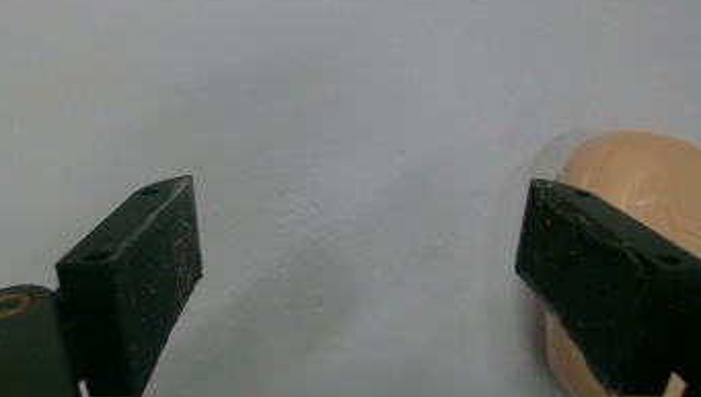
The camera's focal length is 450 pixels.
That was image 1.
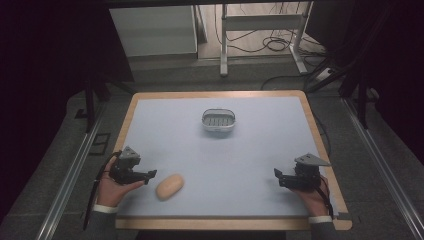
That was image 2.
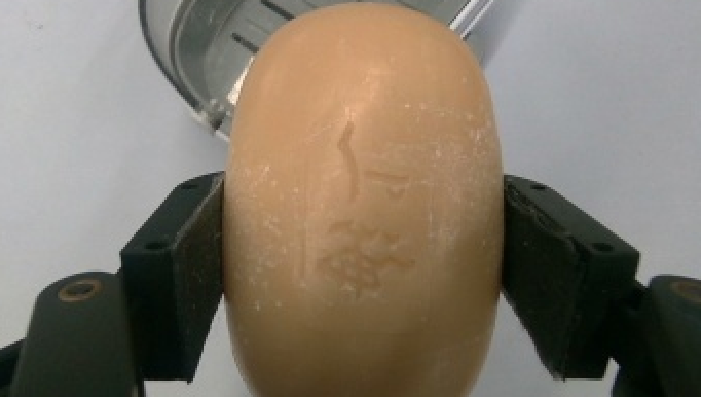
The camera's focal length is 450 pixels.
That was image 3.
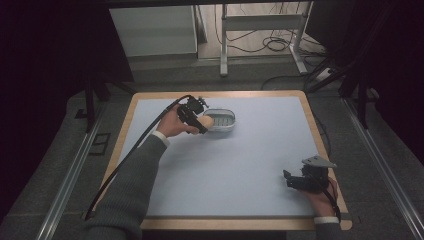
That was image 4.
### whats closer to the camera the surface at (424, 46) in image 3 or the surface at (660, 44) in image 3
The surface at (424, 46) in image 3 is the nearer one.

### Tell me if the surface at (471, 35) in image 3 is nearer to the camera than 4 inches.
No

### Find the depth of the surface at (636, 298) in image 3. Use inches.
Estimated at 3.0 inches.

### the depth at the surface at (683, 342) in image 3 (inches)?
Roughly 2.4 inches from the viewpoint.

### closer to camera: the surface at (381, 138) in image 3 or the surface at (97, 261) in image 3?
It's the surface at (381, 138) in image 3.

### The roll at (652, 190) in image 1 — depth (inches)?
The camera is 5.3 inches from the roll at (652, 190) in image 1.

